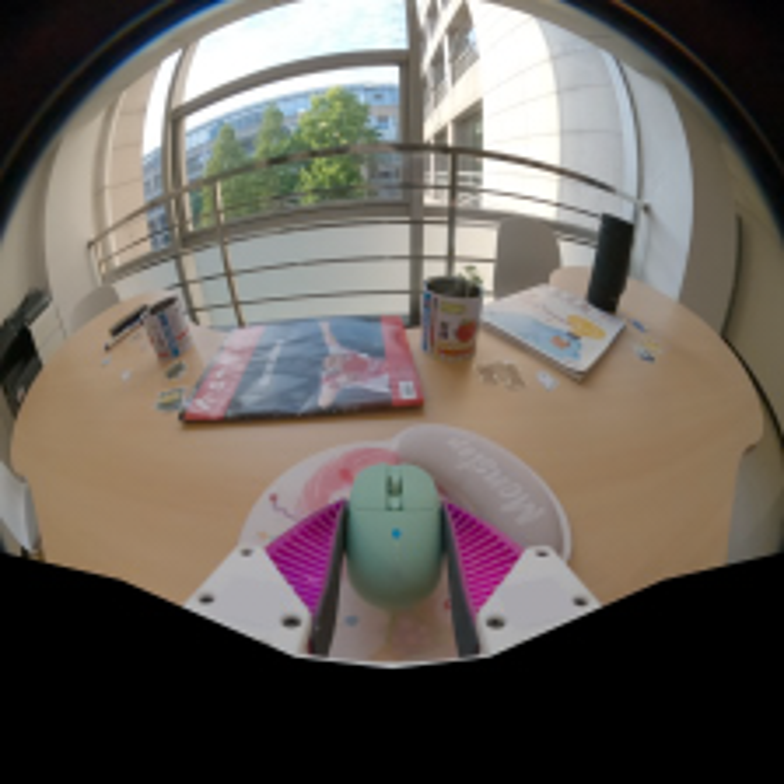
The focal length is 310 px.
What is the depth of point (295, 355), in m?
0.381
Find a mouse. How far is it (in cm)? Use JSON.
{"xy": [393, 526], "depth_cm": 13.0}
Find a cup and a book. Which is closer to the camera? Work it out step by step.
Cup: at (449, 306), depth ≈ 32.7 cm
Book: at (337, 362), depth ≈ 36.6 cm
Depths: 32.7 < 36.6
Answer: cup
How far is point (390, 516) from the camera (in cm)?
13.4
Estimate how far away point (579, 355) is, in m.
0.362
